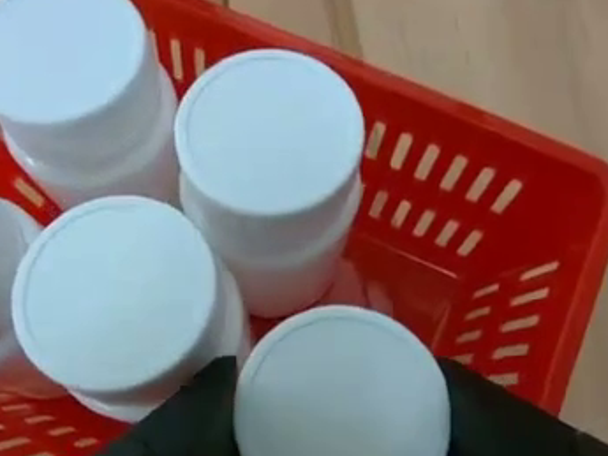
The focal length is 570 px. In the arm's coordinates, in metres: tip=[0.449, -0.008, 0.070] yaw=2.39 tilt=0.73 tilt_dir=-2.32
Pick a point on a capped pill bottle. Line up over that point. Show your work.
Capped pill bottle: pixel (342, 414)
Where the gripper would land: (336, 382)
Error right in the image ≈ 0.000 m
Error up in the image ≈ -0.008 m
Image right, in the arm's axes = (cos(yaw), sin(yaw)) = (cos(2.39), sin(2.39)) = (-0.731, 0.683)
Image up, in the arm's axes = (-sin(yaw), cos(yaw)) = (-0.683, -0.731)
Move = error right × image right + error up × image up = 0.000 × (-0.731, 0.683) + (-0.008) × (-0.683, -0.731) = (0.005, 0.006) m
New position = tip + move = (0.449, -0.008) + (0.005, 0.006) = (0.454, -0.002) m
Length of the move = √(0.005² + 0.006²) = 0.008 m
Lined up to begin with (within 0.02 m)? 0.008 < 0.02, so yes
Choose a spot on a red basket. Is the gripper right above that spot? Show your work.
Red basket: pixel (557, 226)
Where the gripper would land: (336, 382)
Error right in the image ≈ 0.053 m
Error up in the image ≈ 0.037 m
Image right, in the arm's axes = (cos(yaw), sin(yaw)) = (cos(2.39), sin(2.39)) = (-0.731, 0.683)
Image up, in the arm's axes = (-sin(yaw), cos(yaw)) = (-0.683, -0.731)
Move = error right × image right + error up × image up = 0.053 × (-0.731, 0.683) + 0.037 × (-0.683, -0.731) = (-0.064, 0.009) m
New position = tip + move = (0.449, -0.008) + (-0.064, 0.009) = (0.385, 0.001) m
Length of the move = √((-0.064)² + 0.009²) = 0.065 m
Lined up (within 0.02 m)? 0.065 ≥ 0.02, so no
